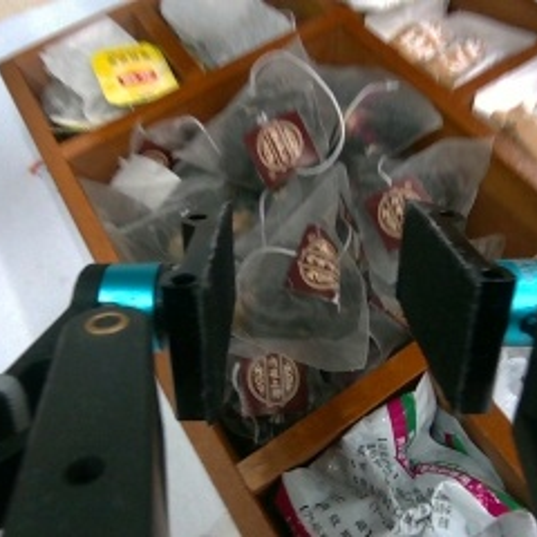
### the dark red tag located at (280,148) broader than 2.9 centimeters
No

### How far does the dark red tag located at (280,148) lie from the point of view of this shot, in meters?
About 0.15 meters

